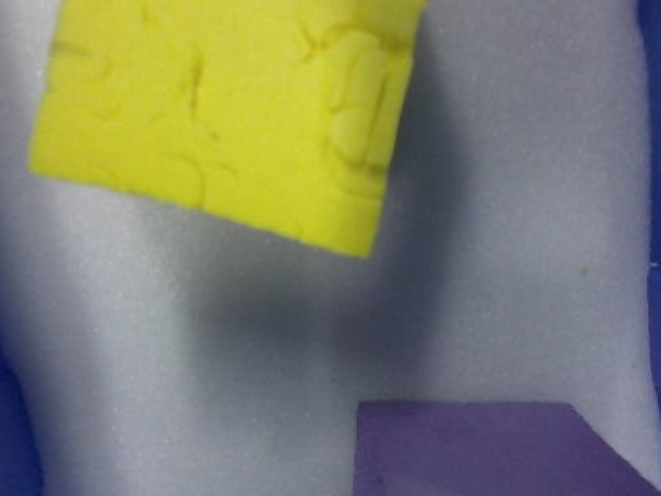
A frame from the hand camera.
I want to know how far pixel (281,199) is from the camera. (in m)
0.126
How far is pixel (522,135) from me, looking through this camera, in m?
0.188
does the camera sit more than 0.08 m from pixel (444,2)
Yep
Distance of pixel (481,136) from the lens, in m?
0.188
